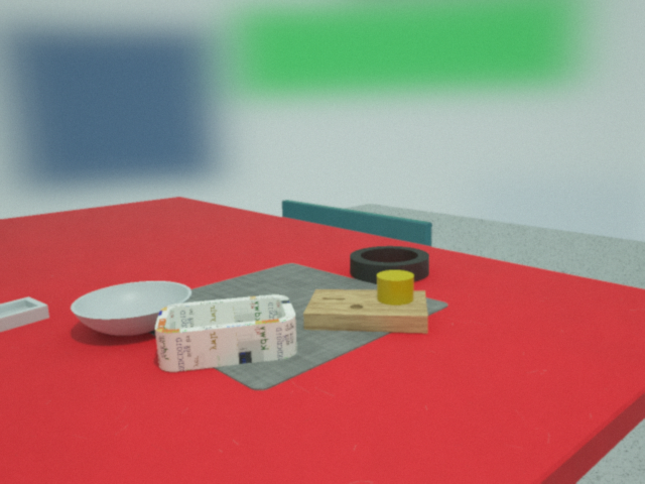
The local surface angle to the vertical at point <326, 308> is 90°.
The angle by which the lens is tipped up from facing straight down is 77°.
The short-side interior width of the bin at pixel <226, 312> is 2.3in.
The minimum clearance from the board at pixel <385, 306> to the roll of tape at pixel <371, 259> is 3.0in.
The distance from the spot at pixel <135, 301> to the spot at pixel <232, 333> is 7.6in.
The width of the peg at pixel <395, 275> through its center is 1.5in.
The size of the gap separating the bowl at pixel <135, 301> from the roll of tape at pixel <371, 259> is 8.5in.
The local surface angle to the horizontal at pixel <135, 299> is 45°.
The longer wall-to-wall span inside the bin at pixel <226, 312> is 4.1in.
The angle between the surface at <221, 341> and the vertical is 0°.
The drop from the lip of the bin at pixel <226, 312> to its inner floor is 1.0in.
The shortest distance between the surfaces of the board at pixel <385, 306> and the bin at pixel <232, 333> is 0.6in.
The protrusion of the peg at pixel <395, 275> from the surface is 1.0in.
